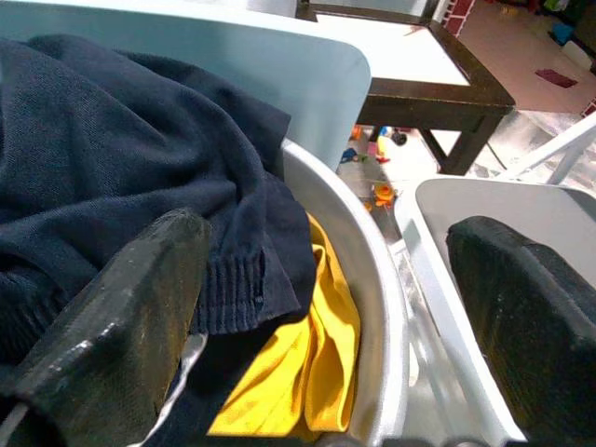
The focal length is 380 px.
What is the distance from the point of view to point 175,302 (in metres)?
0.081

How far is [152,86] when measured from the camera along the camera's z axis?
0.174 meters

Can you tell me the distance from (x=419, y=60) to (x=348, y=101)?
0.566 m

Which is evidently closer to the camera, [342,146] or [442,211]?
[342,146]

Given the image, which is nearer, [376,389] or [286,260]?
[376,389]

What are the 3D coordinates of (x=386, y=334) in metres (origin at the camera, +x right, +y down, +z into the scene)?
(0.050, 0.065, 0.211)

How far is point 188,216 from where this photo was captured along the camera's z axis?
0.313 feet

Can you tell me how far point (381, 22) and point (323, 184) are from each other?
30.71 inches

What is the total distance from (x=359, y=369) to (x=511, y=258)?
160 millimetres

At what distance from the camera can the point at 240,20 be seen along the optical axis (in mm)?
289

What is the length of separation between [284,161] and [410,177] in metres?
0.958

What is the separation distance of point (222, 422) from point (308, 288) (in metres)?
0.089

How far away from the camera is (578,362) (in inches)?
2.32

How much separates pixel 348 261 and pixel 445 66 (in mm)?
706

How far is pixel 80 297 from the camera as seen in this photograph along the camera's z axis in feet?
0.213

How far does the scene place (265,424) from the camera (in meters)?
0.190

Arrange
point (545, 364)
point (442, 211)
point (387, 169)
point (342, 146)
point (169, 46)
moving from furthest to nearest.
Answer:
point (387, 169) → point (442, 211) → point (342, 146) → point (169, 46) → point (545, 364)

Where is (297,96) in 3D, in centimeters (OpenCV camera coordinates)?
(0.0, -10.8, 33.5)

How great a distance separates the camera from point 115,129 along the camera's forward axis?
0.152m

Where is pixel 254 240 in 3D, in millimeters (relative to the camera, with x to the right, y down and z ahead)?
(-21, 11, 183)

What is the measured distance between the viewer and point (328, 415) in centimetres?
19.9

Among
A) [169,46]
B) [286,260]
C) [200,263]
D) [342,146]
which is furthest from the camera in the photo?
[342,146]

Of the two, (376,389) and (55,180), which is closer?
(55,180)
